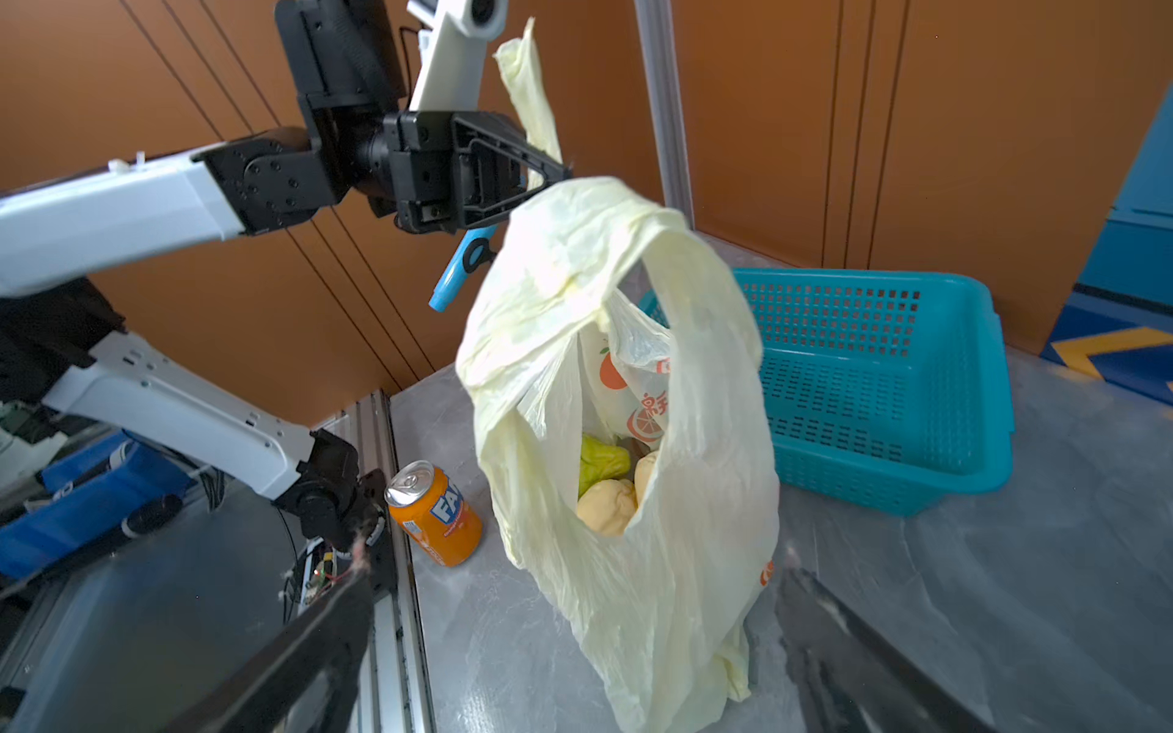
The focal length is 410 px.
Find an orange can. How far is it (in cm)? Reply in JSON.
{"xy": [429, 507], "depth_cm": 42.5}
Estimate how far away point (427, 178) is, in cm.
26.3
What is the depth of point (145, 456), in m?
0.683
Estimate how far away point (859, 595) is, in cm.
35.2
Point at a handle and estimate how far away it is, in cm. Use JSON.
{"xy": [446, 288], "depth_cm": 62.8}
